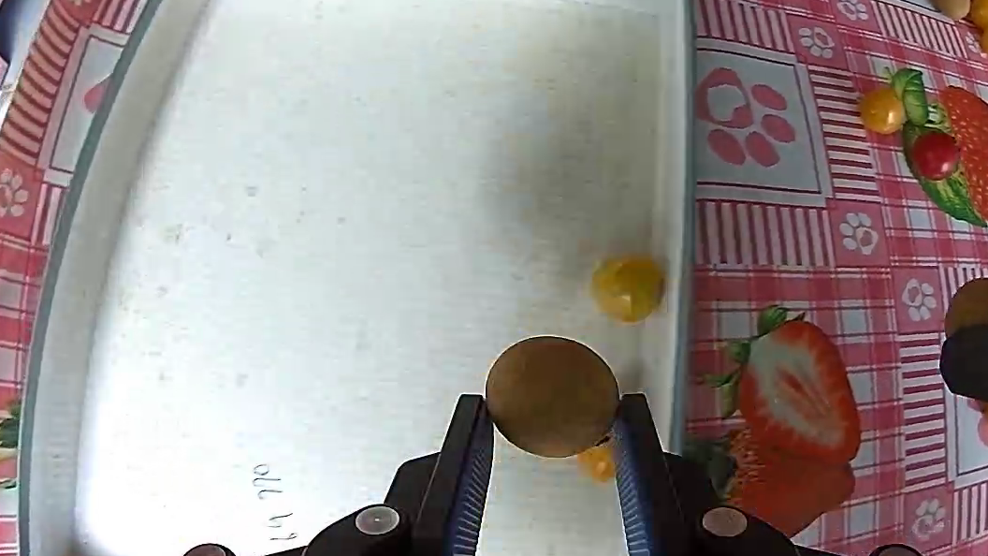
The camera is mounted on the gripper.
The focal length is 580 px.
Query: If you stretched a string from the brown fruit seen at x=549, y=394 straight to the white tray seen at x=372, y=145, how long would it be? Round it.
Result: Around 5 inches.
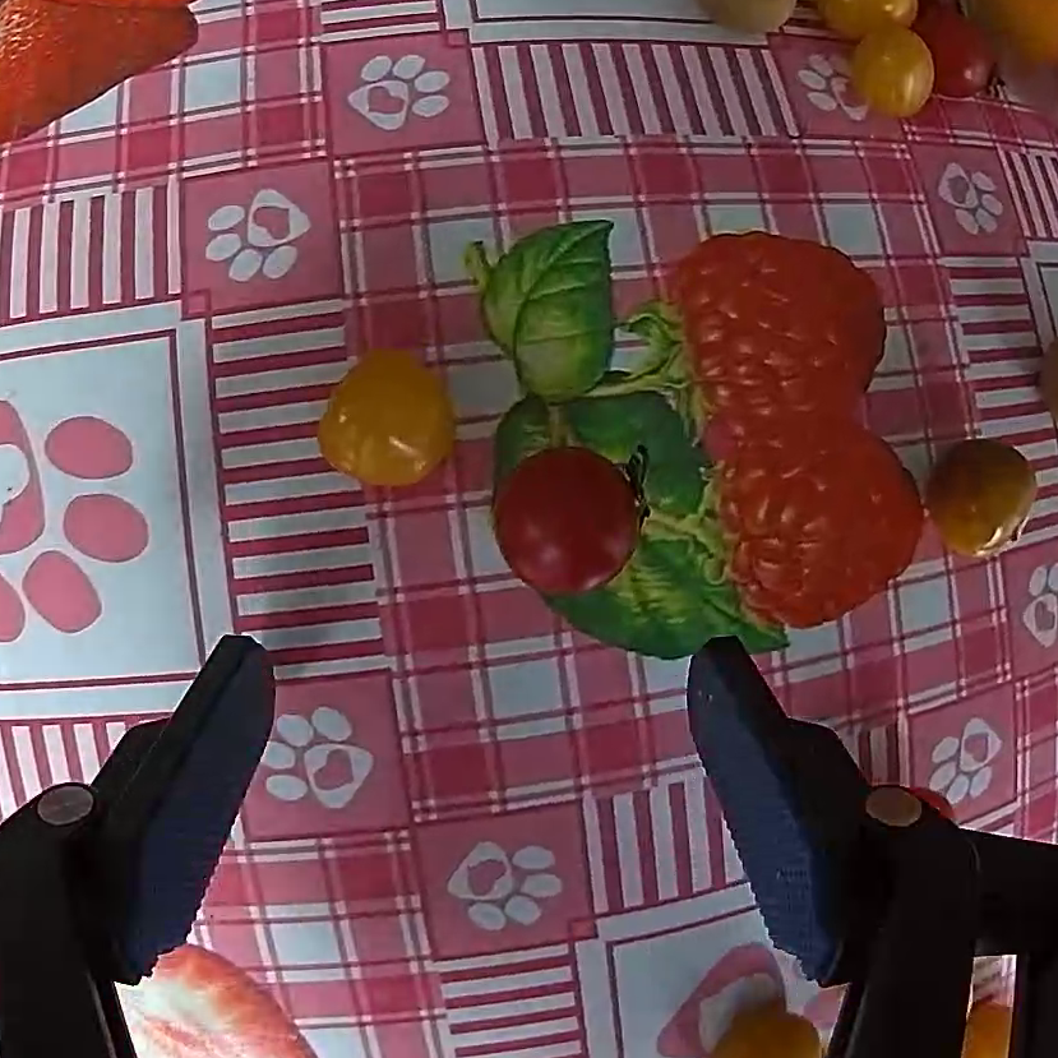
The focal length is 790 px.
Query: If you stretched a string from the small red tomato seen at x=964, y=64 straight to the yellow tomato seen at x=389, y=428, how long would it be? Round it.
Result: Around 6 inches.
